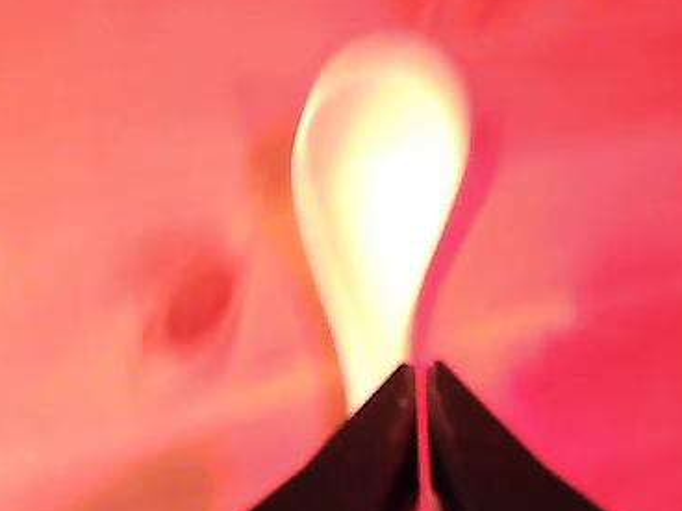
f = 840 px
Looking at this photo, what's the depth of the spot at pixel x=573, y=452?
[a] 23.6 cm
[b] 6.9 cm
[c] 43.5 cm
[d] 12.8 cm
[a] 23.6 cm
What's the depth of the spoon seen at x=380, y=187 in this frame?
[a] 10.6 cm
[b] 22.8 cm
[b] 22.8 cm
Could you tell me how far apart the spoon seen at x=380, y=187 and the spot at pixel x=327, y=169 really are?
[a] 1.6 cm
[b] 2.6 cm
[a] 1.6 cm
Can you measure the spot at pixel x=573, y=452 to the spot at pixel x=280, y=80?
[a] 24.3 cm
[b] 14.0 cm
[b] 14.0 cm
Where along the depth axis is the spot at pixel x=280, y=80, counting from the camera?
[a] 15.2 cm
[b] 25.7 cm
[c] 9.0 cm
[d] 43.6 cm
[b] 25.7 cm
